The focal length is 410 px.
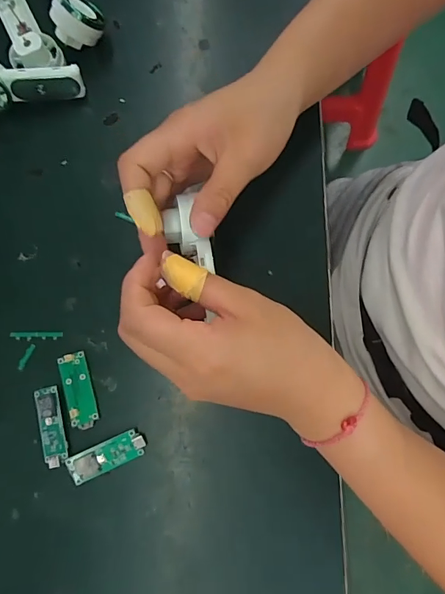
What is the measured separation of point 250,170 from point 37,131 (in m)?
0.19

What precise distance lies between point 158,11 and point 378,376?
36.6cm

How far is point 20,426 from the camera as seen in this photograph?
281 millimetres

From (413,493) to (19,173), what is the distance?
343 millimetres

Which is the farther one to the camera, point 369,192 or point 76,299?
point 369,192

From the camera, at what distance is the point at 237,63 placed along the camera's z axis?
340 millimetres

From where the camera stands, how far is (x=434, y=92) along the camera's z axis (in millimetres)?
1111

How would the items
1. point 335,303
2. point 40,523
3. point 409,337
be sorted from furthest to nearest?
point 335,303 → point 409,337 → point 40,523

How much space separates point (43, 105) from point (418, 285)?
31.7 centimetres

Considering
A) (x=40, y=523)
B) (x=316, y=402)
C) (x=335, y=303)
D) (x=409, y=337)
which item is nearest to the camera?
(x=316, y=402)

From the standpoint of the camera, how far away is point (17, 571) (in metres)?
0.26

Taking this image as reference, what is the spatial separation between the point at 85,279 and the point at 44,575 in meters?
0.19

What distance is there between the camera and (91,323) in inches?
11.61

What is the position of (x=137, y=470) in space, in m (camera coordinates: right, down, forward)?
(-0.056, 0.114, 0.274)

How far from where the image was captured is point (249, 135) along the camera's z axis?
23.1 centimetres

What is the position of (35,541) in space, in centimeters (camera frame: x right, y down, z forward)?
(-12.0, 15.6, 26.5)

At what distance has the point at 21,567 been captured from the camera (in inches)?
10.31

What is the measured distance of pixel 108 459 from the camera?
271 mm

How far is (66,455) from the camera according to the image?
27.0 centimetres

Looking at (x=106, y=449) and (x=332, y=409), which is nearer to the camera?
(x=332, y=409)

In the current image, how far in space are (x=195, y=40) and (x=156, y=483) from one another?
0.34 metres

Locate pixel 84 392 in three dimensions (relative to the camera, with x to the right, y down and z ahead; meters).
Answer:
(-0.094, 0.065, 0.282)
